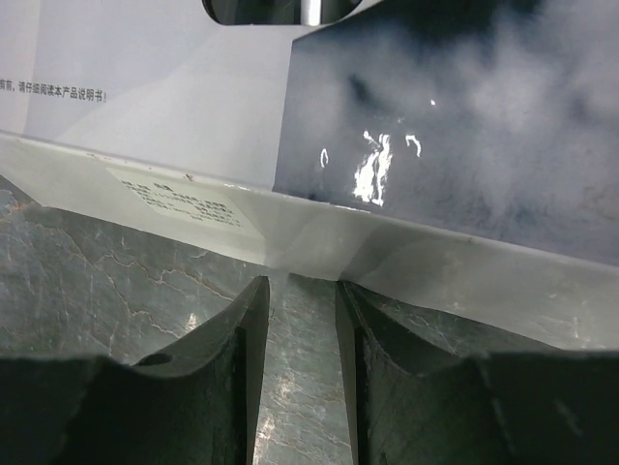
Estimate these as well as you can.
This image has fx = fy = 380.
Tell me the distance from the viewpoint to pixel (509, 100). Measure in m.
0.072 meters or so.
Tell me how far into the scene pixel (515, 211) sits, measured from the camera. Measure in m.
Around 0.075 meters.
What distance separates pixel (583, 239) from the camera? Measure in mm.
71 millimeters.
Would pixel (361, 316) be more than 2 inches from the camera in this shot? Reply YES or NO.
YES.
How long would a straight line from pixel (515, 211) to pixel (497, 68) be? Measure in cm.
That's roughly 2.8 centimeters.
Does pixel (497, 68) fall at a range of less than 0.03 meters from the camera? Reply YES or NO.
NO.
